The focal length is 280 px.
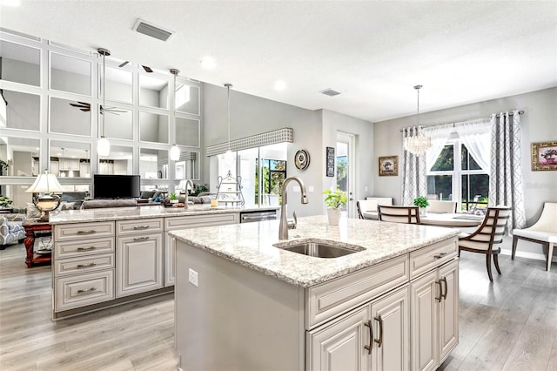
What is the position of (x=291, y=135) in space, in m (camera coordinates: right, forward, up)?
(0.27, 5.89, 1.05)

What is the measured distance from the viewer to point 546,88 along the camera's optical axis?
14.3ft

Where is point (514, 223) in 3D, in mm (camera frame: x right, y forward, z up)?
(3868, 4586, -620)

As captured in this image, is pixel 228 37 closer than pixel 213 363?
No

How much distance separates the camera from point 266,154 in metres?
6.86

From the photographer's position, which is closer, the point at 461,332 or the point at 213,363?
the point at 213,363

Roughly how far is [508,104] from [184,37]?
5196mm

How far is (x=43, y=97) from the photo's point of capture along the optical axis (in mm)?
6875

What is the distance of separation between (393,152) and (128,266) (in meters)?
5.59

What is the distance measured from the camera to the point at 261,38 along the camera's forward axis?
2.82 meters

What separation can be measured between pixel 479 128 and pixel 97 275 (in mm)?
6142

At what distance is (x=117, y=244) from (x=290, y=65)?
2.77 metres

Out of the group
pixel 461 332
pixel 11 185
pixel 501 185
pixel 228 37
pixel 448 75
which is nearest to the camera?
pixel 461 332

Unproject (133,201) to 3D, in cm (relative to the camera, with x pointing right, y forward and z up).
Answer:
(-213, 411, -24)

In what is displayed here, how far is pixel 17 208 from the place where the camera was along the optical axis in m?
6.47

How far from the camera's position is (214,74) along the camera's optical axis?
12.2 ft

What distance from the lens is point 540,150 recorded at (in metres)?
4.41

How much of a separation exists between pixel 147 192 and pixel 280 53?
22.7 ft

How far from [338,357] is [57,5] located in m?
3.17

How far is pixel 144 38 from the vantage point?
9.17 feet

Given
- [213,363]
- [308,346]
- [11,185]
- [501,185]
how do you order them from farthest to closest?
[11,185] > [501,185] > [213,363] > [308,346]

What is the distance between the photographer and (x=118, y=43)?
2887 millimetres

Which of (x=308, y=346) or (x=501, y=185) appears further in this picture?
(x=501, y=185)
